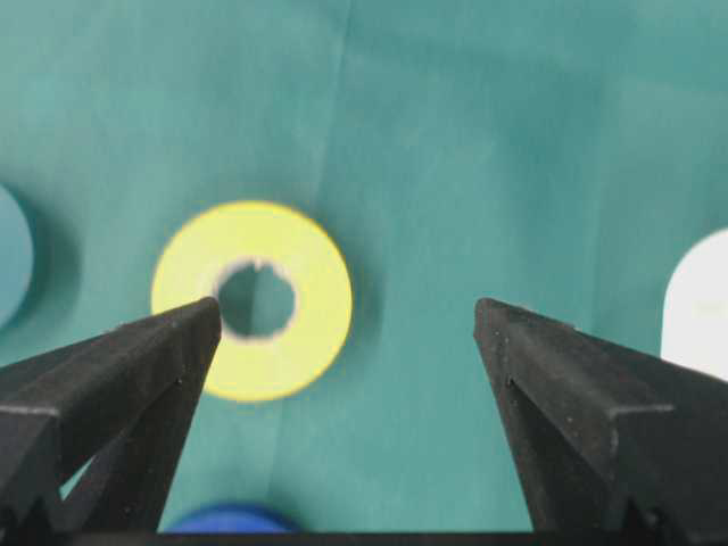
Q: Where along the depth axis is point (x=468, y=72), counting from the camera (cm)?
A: 28.9
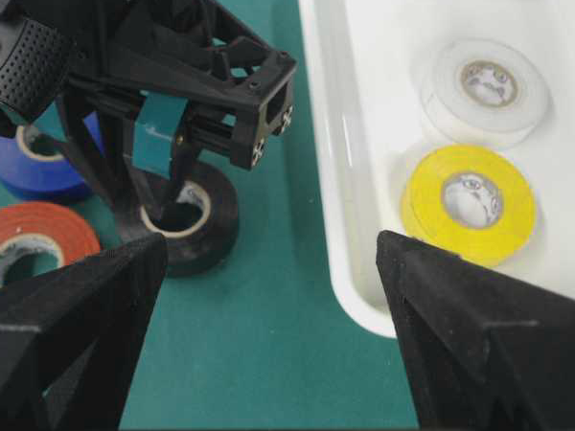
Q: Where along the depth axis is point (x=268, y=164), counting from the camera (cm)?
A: 37.0
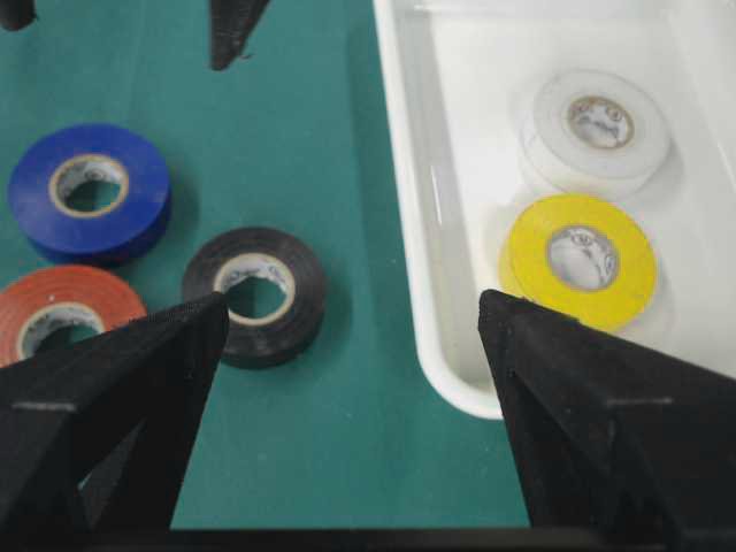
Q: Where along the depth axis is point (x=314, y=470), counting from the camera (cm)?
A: 32.1
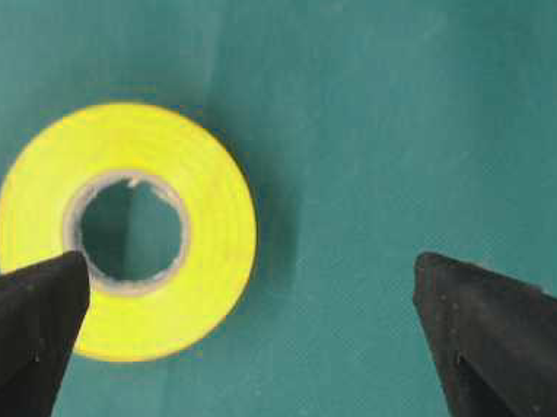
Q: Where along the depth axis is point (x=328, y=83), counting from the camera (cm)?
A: 28.2
